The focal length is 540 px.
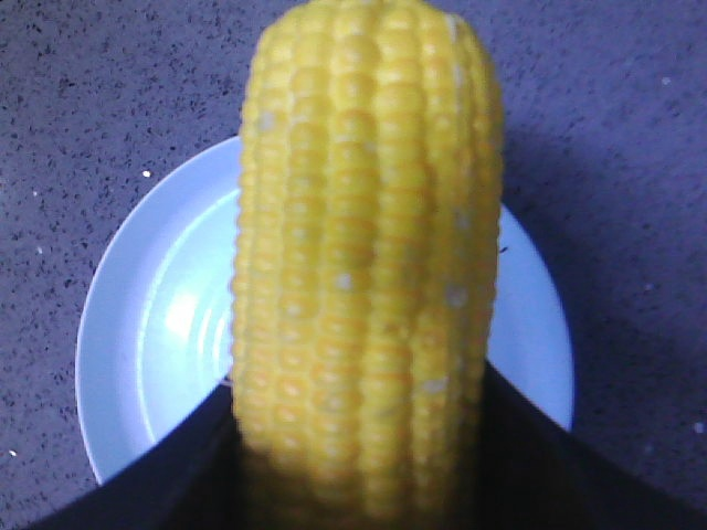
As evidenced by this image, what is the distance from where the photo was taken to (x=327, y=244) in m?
0.08

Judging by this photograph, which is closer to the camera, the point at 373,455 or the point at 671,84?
the point at 373,455

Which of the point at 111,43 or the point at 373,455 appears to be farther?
the point at 111,43

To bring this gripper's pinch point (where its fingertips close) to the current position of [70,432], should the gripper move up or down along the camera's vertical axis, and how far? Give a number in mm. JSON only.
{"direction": "down", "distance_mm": 44}

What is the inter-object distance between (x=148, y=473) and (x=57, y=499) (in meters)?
0.20

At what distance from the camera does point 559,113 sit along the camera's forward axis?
0.728 feet

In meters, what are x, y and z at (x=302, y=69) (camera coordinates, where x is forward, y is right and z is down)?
(0.085, -0.007, -0.028)

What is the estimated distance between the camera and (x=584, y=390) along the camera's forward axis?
208 millimetres

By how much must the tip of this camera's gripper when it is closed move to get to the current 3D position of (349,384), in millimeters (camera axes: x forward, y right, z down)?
(-39, -3, -13)

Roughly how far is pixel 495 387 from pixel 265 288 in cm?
4.2

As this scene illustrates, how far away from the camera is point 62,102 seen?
25.0cm

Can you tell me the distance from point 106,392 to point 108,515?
17.2 centimetres

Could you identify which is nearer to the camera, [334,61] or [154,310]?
[334,61]

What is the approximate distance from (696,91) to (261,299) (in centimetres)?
21.3

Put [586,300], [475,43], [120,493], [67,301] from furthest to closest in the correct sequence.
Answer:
[67,301] → [586,300] → [475,43] → [120,493]

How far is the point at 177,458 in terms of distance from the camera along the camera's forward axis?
7.3cm

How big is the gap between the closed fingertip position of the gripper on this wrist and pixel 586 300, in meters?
0.13

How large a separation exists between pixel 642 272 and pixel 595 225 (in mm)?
24

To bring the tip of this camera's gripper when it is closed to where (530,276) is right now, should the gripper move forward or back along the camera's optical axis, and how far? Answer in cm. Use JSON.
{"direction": "forward", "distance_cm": 8.2}

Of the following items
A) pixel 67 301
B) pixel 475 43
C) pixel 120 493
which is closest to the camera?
pixel 120 493

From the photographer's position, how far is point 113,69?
0.25m

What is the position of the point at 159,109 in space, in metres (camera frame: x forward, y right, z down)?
(0.244, -0.085, -0.063)

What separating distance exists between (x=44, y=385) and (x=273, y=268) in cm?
20.2

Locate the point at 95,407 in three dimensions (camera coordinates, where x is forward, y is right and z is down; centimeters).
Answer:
(21.4, -9.9, 6.1)

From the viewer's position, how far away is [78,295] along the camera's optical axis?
0.24 metres

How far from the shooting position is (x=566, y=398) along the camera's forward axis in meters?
0.19

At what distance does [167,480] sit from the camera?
69 millimetres
